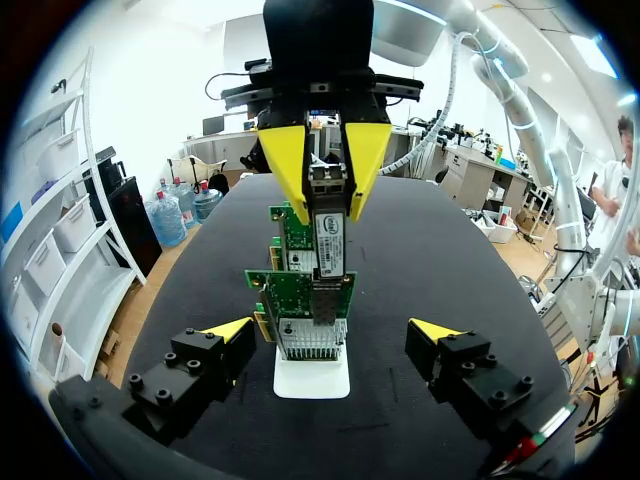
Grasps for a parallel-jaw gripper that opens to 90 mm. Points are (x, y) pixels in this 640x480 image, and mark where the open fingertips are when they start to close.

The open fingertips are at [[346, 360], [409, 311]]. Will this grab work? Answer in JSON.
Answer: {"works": false, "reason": "misses"}

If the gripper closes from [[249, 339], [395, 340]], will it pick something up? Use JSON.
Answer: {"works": false, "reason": "misses"}

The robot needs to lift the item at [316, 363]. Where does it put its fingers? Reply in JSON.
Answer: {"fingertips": [[246, 218], [400, 220]]}

